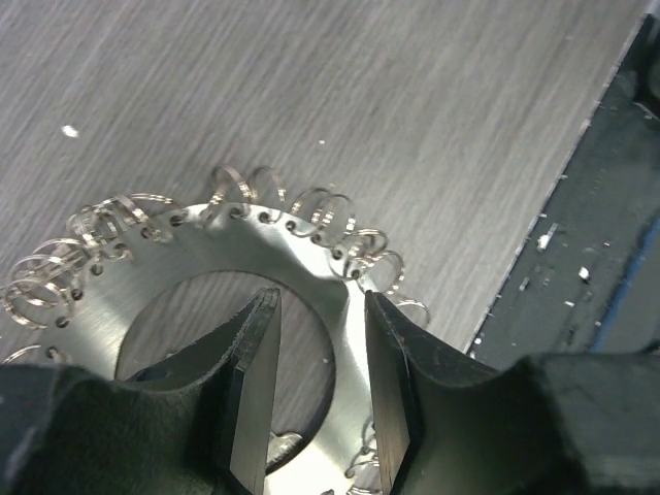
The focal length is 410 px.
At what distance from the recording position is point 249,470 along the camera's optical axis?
8.8cm

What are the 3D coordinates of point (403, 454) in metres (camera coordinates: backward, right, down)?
(-0.075, 0.013, 0.038)

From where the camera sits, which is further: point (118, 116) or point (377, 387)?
point (118, 116)

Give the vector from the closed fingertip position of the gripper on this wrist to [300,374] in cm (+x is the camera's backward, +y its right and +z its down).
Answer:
(-2.2, -0.9, 3.5)

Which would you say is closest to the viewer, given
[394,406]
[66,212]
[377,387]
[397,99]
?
[394,406]

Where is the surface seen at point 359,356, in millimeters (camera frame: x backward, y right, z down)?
(-176, 12, 46)

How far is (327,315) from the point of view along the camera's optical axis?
6.81 inches

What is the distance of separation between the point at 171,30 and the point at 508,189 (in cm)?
16.2

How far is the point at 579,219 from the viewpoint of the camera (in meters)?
0.200

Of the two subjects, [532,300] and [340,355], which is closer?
[340,355]

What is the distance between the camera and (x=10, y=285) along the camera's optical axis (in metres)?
0.147

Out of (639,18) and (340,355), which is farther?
(639,18)

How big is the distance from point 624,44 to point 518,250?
0.398 feet

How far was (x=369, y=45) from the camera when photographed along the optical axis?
0.176 meters

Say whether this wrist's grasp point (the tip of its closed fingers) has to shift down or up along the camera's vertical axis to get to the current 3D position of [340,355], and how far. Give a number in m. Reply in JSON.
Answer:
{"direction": "down", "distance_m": 0.027}

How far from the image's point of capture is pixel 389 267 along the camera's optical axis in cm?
17.9

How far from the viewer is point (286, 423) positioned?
0.558 feet

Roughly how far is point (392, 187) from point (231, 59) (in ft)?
0.279

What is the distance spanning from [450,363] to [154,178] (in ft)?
0.431

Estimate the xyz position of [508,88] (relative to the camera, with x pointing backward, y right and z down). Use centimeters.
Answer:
(-19.1, 8.5, -7.7)

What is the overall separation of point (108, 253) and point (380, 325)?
0.111 m

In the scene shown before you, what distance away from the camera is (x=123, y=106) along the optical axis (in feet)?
0.508

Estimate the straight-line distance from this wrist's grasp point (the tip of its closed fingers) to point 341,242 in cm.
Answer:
3.4

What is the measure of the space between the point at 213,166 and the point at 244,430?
4.33 inches

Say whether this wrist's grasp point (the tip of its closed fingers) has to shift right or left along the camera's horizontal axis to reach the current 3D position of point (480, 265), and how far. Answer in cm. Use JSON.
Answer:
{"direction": "right", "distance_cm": 7.3}

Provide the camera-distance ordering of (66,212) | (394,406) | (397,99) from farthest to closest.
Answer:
1. (397,99)
2. (66,212)
3. (394,406)

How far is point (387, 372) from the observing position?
0.304 feet
